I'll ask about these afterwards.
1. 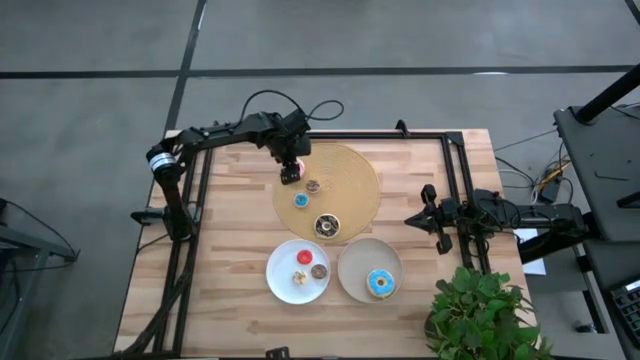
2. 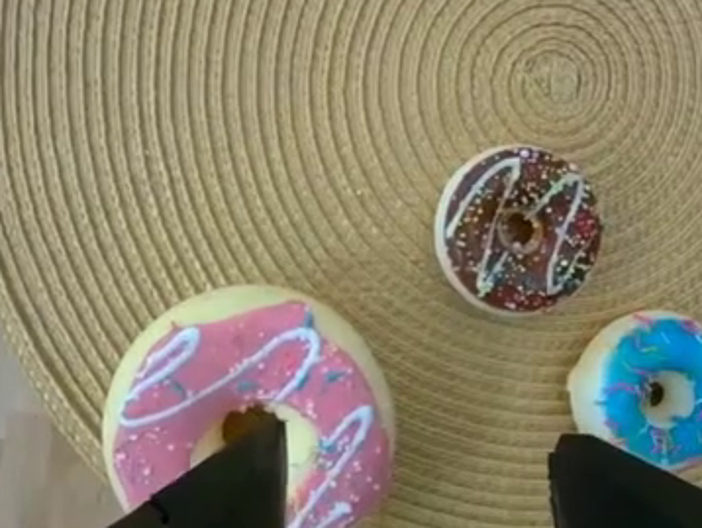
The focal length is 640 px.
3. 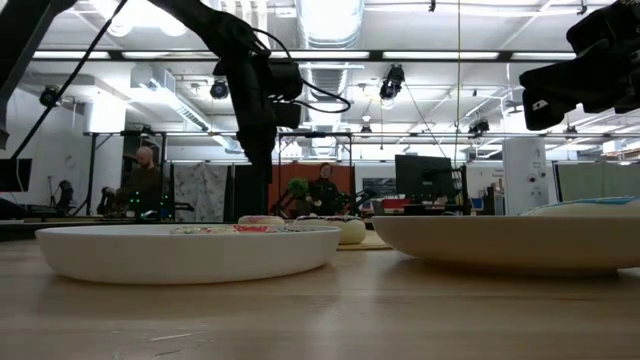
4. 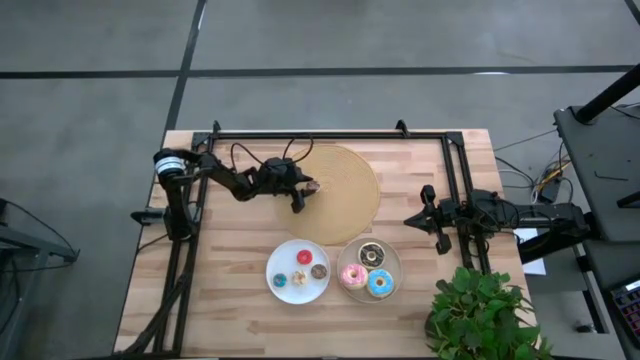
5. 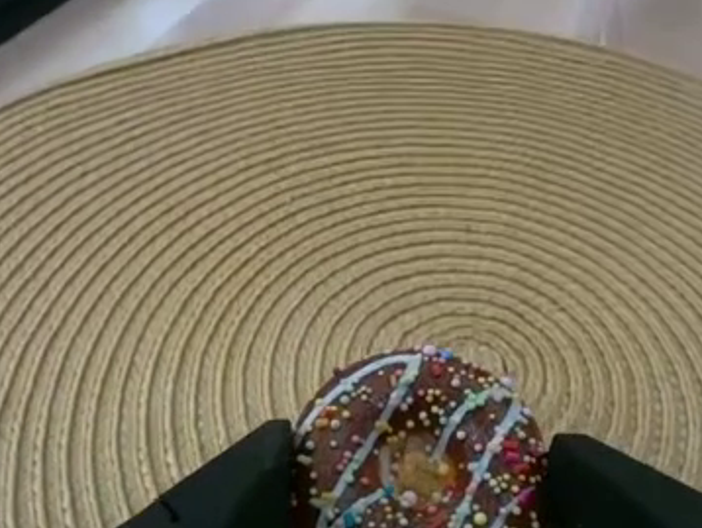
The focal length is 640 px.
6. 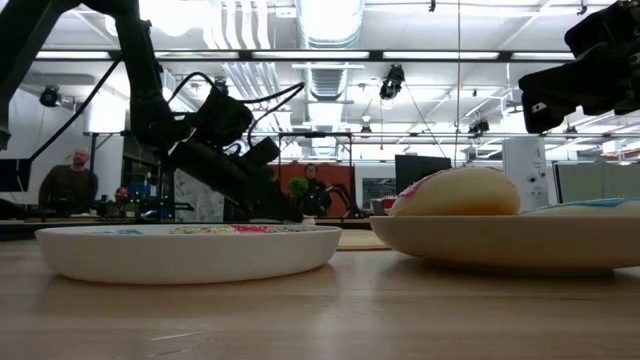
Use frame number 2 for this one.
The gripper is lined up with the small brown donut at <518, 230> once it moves 3.3 cm right and 2.3 cm up.
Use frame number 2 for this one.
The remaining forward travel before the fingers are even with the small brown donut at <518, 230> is 8.5 cm.
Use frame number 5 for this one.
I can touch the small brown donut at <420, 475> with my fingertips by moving 0.1 cm left, 0.1 cm down and 0.6 cm back.
